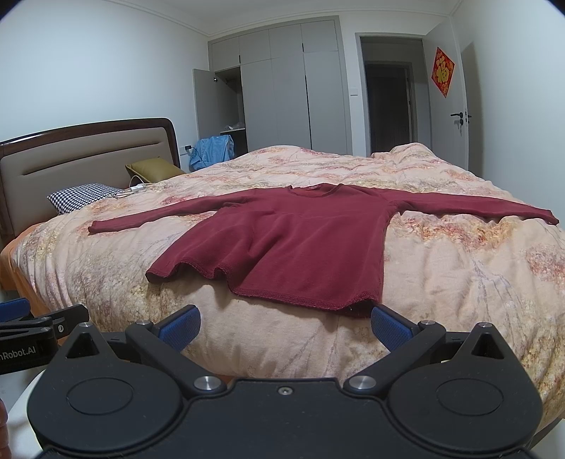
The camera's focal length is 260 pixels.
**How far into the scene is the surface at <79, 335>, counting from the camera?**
6.7 centimeters

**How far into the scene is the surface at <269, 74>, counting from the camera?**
281.5 centimeters

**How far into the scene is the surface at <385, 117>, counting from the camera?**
381.2 centimeters

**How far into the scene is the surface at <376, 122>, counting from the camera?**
386.9 centimeters

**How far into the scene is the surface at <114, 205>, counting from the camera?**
83.1 centimeters

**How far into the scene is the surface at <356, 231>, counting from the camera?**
39.1 centimeters

